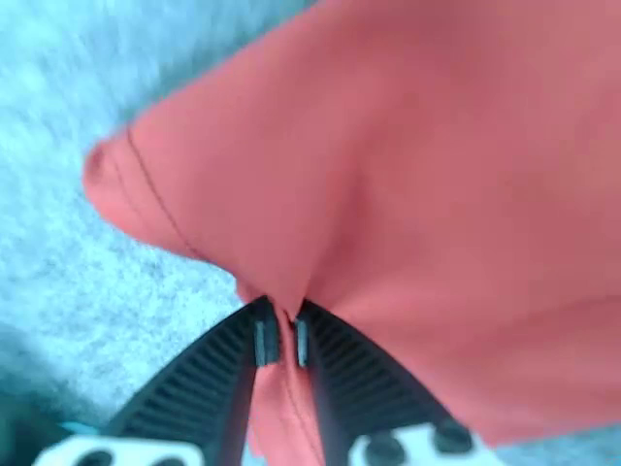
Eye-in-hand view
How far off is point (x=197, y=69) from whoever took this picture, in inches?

4.8

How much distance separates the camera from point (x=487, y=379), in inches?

5.4

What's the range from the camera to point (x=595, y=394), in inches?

5.3

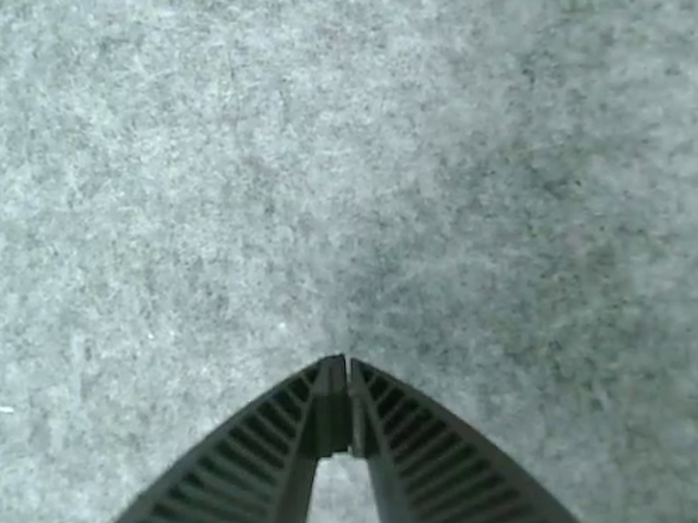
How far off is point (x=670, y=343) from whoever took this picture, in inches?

5.6

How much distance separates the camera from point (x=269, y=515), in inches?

3.3

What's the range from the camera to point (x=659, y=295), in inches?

5.7

